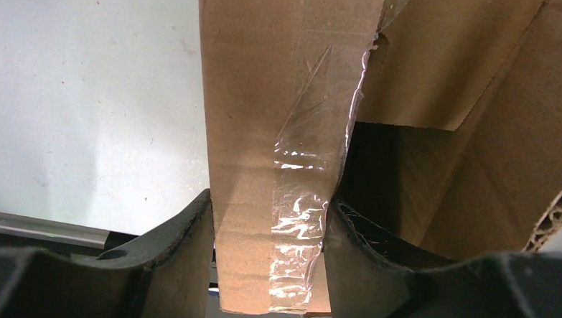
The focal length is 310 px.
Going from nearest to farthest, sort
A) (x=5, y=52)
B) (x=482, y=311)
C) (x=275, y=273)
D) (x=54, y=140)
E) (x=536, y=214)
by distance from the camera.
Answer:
(x=482, y=311) → (x=536, y=214) → (x=275, y=273) → (x=5, y=52) → (x=54, y=140)

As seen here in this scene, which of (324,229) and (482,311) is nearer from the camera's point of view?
(482,311)

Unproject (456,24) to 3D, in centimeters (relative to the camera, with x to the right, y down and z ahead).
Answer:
(5.3, -4.1, 9.3)

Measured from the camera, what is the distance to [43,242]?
1.005 feet

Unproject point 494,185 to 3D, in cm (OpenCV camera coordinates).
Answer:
(7.3, 0.9, 10.6)

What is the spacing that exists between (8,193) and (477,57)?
36.3cm

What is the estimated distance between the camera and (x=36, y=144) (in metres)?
0.250

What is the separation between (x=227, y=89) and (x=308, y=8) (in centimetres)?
3.2

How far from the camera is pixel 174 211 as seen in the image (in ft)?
1.004

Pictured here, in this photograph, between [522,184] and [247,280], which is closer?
[522,184]

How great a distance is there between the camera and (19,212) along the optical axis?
0.287 metres

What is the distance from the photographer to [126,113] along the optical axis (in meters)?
0.244

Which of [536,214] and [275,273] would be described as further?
[275,273]

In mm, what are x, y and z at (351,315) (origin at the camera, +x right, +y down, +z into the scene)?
(19, 43, 84)

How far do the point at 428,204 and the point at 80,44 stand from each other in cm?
24.1

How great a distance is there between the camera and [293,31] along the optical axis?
0.274 ft

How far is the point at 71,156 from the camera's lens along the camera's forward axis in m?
0.259

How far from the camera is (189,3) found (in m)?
0.205

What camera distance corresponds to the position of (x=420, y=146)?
0.143 meters

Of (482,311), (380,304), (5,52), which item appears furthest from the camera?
(5,52)

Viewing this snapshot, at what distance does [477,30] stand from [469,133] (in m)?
0.038

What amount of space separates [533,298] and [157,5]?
234mm

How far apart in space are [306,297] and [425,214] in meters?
0.074
